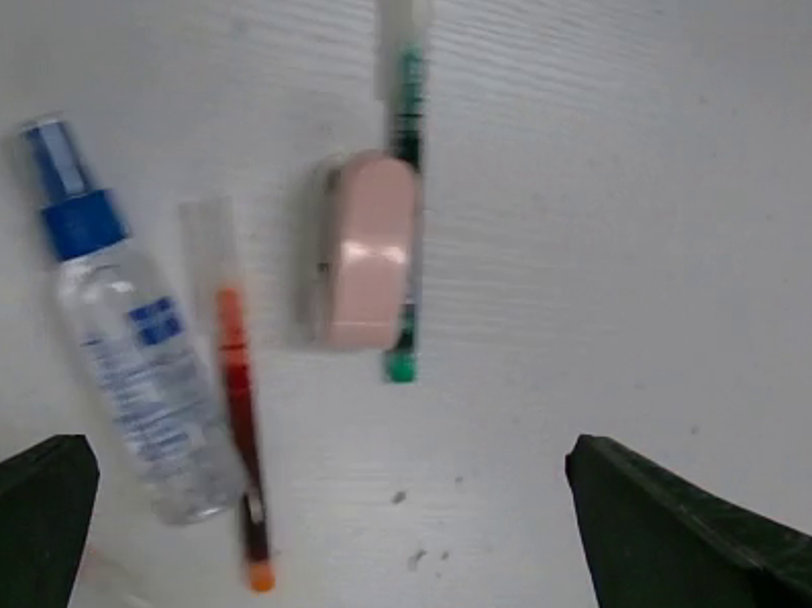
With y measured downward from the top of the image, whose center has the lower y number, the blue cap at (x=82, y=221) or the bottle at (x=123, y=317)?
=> the blue cap
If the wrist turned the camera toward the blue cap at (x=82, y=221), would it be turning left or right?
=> left
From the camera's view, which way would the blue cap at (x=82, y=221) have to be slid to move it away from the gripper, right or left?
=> left
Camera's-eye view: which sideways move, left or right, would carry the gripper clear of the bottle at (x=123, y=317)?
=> right
